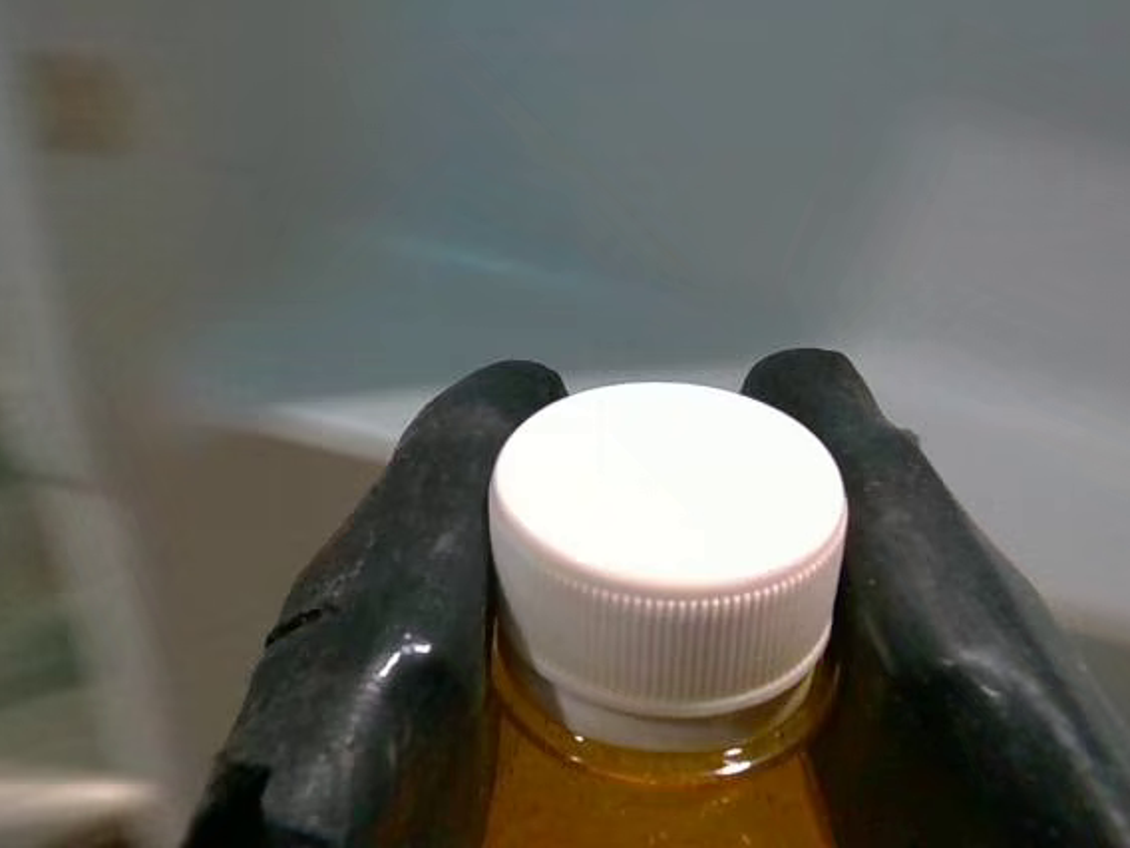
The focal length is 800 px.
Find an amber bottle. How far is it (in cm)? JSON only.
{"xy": [655, 789], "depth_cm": 6.0}
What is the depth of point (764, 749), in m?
0.061
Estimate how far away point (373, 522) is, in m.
0.064
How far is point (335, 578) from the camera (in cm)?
6.0
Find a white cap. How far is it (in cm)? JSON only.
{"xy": [667, 540], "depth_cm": 5.8}
